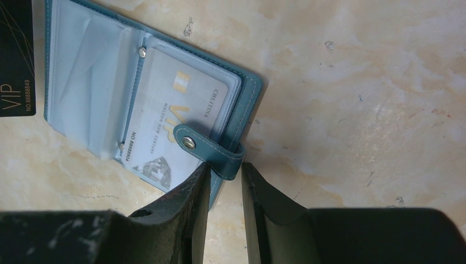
**Question:** I want to know how far the card holder @ (96, 39) is from the camera. In centimetres, please. Roughly is fine. Reply in plain English.
**Answer:** Its depth is about 15 cm.

**Question:** I want to know how far the dark card @ (16, 38) is from the camera. In centimetres, please. Roughly is fine. Reply in plain English.
**Answer:** Its depth is about 16 cm.

**Question:** The card holder @ (96, 39) right of the gripper? (Y/N)
**Answer:** N

**Question:** Could you tell me how far to the left or right the dark card @ (16, 38) is from the fingers? In centimetres, please. Roughly is fine. Reply in plain English.
**Answer:** Something like 14 cm left.

